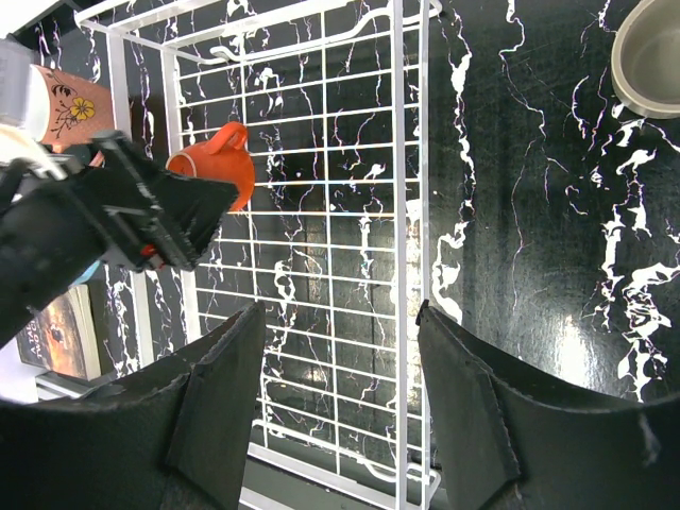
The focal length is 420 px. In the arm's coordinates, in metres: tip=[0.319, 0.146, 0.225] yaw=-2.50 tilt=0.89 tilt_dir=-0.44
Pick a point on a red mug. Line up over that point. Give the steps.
Red mug: pixel (220, 158)
Spot straight below the gripper: (477, 256)
Gap right in the picture ≈ -0.193 m
Gap up in the picture ≈ 0.082 m
Picture right, in the arm's axes = (cos(yaw), sin(yaw)) = (cos(-2.50), sin(-2.50)) = (-0.801, -0.598)
Picture up, in the arm's axes = (-sin(yaw), cos(yaw)) = (0.598, -0.801)
Move = gap right * picture right + gap up * picture up = -0.193 * (-0.801, -0.598) + 0.082 * (0.598, -0.801) = (0.204, 0.050) m
Goal = tip + move = (0.319, 0.146) + (0.204, 0.050) = (0.523, 0.196) m
Distance to move = sqrt(0.204^2 + 0.050^2) = 0.210 m
Lined up to begin with (within 0.02 m)? 0.210 >= 0.02, so no
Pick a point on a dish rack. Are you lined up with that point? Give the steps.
Dish rack: pixel (204, 53)
Spot straight below the gripper: (477, 256)
Gap right in the picture ≈ -0.284 m
Gap up in the picture ≈ 0.206 m
Picture right, in the arm's axes = (cos(yaw), sin(yaw)) = (cos(-2.50), sin(-2.50)) = (-0.801, -0.598)
Picture up, in the arm's axes = (-sin(yaw), cos(yaw)) = (0.598, -0.801)
Move = gap right * picture right + gap up * picture up = -0.284 * (-0.801, -0.598) + 0.206 * (0.598, -0.801) = (0.351, 0.005) m
Goal = tip + move = (0.319, 0.146) + (0.351, 0.005) = (0.670, 0.151) m
Distance to move = sqrt(0.351^2 + 0.005^2) = 0.351 m
Lined up (within 0.02 m)? 0.351 >= 0.02, so no
